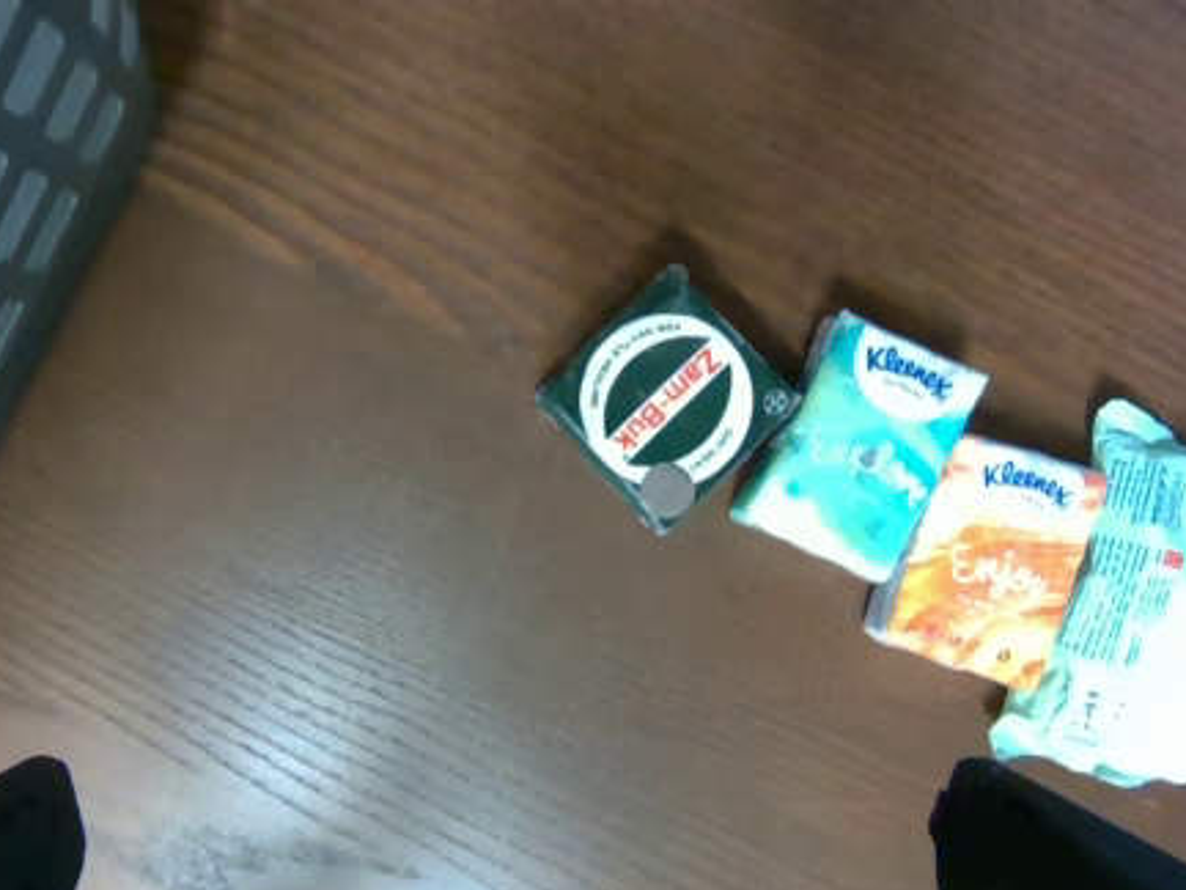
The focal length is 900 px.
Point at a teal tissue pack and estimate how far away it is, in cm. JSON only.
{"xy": [835, 495], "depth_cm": 28.0}
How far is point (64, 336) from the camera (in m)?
0.312
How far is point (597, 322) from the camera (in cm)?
30.9
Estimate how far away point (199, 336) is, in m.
0.311
